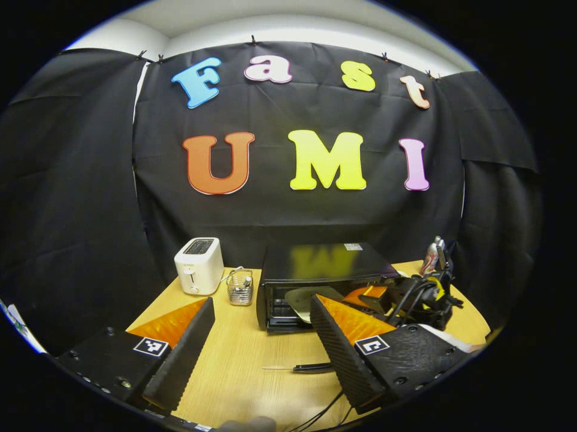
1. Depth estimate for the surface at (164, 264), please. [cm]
~82.4 cm
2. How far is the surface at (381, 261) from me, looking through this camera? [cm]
~46.3 cm
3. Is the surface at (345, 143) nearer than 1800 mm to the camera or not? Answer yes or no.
Yes
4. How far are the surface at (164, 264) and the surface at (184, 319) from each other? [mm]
~955 mm
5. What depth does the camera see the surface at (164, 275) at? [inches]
~32.9 in
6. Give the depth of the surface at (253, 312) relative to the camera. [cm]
~50.0 cm
